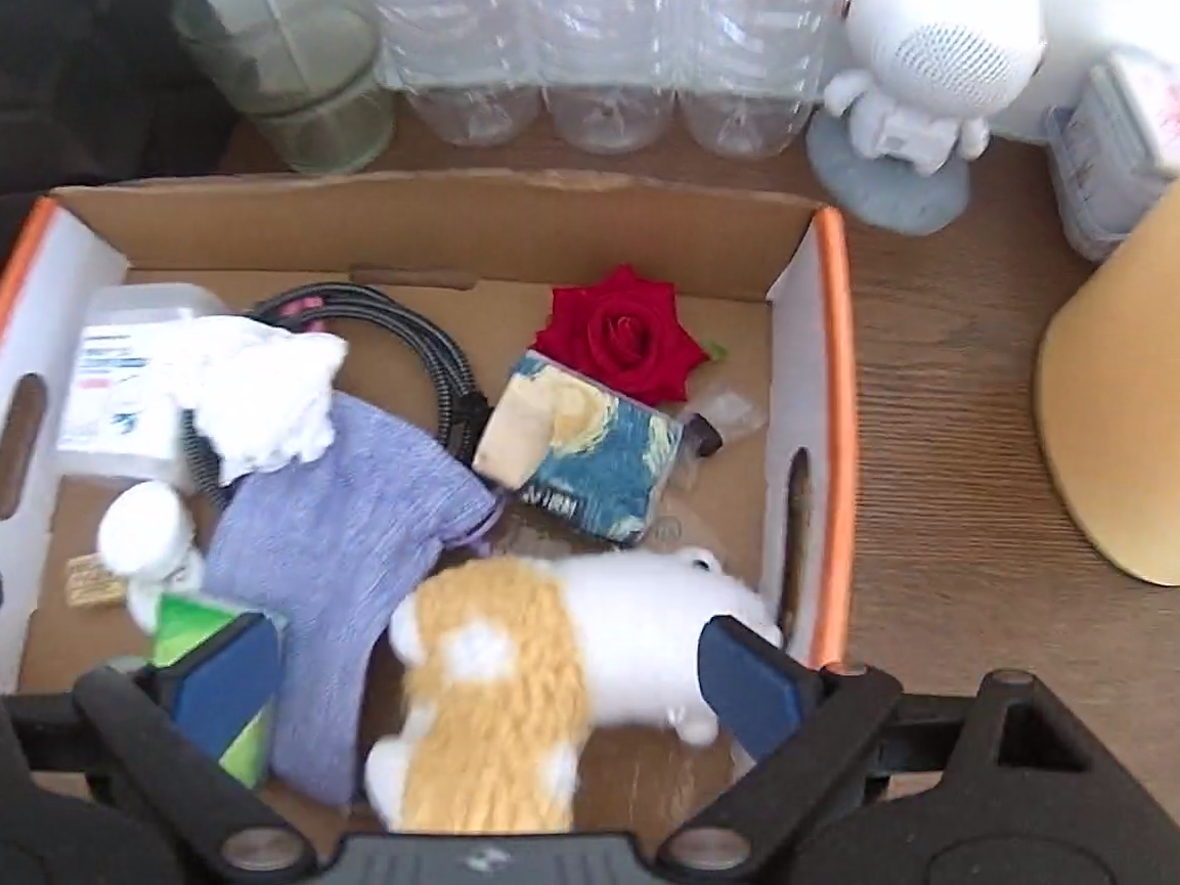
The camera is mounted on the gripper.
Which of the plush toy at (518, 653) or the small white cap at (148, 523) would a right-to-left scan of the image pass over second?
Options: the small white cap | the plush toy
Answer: the small white cap
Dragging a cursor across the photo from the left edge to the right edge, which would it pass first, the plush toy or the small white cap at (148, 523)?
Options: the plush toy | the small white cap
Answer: the small white cap
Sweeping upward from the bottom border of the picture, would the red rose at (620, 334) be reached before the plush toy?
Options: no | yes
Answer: no
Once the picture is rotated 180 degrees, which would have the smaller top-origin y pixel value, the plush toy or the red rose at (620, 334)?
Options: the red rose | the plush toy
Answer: the plush toy
